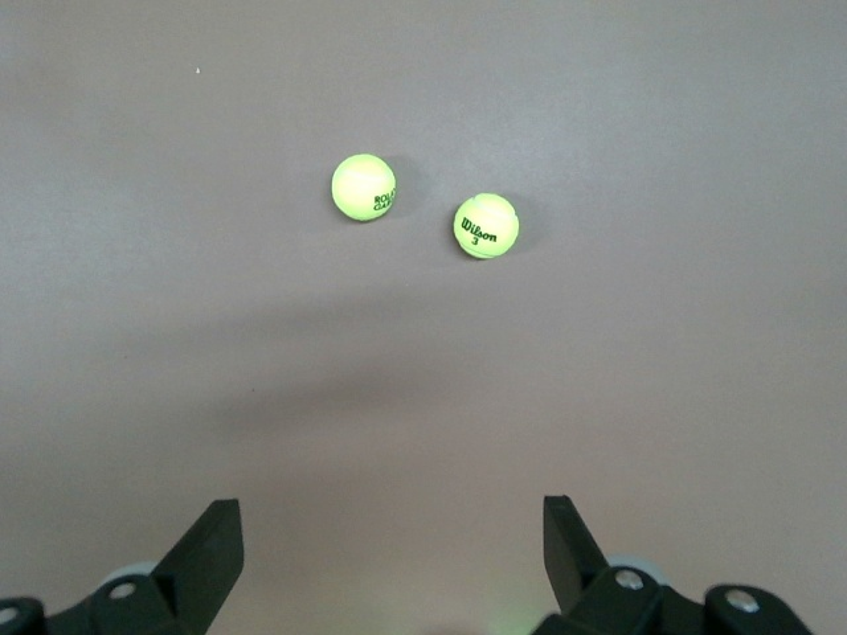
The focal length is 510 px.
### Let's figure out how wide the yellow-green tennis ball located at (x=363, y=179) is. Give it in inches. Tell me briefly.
In reality, the yellow-green tennis ball located at (x=363, y=179) is 2.5 in wide.

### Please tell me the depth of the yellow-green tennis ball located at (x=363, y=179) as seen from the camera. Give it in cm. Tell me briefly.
The yellow-green tennis ball located at (x=363, y=179) appears at a camera distance of 51.3 cm.

